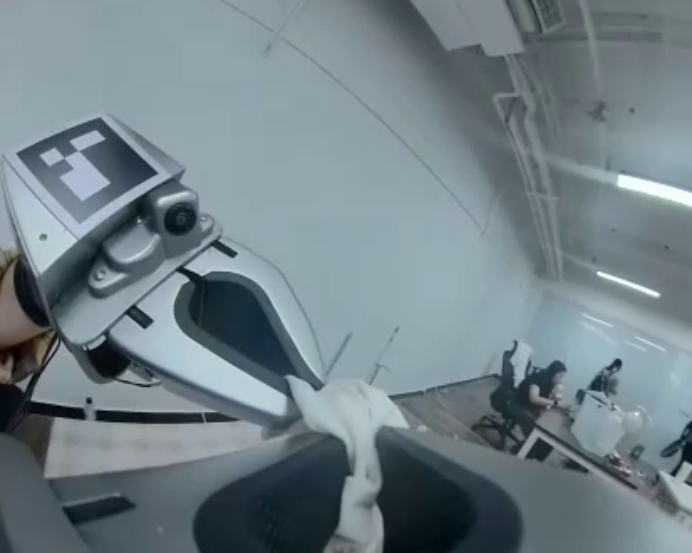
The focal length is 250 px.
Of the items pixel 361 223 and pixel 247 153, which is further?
pixel 361 223

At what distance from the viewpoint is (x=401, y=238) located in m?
1.84

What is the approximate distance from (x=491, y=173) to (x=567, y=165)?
1431 millimetres

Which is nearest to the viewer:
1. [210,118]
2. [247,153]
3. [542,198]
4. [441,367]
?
[210,118]

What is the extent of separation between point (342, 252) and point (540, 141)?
6.088 feet

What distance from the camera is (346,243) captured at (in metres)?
1.57

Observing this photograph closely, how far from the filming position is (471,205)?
2.25 m

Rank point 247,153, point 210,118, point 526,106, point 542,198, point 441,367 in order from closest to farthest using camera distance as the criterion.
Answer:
point 210,118 → point 247,153 → point 526,106 → point 542,198 → point 441,367

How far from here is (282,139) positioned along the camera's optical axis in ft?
3.83

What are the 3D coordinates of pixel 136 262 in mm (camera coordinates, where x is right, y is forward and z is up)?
(-95, 99, 8)

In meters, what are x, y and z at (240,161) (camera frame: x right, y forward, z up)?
(-0.492, 1.094, 0.533)

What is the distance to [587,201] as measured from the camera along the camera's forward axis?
2.83 m

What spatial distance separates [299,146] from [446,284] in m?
1.85

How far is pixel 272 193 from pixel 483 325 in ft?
11.04

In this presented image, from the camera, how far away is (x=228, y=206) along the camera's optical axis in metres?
1.13

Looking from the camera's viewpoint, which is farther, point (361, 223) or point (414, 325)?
point (414, 325)

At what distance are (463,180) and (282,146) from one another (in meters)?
1.64

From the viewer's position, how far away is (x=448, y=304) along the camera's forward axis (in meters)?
2.52

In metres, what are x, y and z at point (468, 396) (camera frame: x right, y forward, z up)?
(1.792, 3.216, -1.766)

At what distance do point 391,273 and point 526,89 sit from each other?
1.69 metres

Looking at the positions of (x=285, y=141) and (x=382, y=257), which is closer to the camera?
(x=285, y=141)

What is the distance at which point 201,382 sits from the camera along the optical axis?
0.09 metres

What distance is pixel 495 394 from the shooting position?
2.36 m
